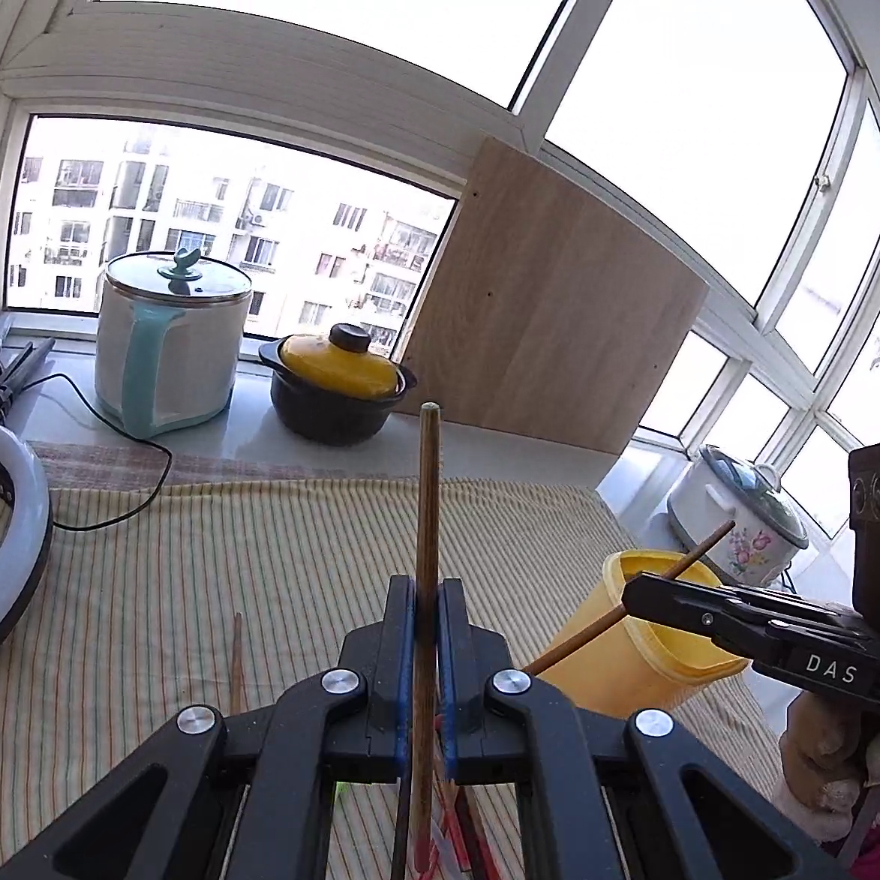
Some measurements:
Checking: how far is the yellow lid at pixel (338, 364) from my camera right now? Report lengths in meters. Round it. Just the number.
0.50
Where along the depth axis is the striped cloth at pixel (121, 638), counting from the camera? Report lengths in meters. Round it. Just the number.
0.25
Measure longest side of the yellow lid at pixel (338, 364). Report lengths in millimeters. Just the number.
142
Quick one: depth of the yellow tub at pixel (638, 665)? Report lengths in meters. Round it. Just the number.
0.25
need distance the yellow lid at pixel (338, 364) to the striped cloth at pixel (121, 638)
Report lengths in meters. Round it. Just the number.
0.36
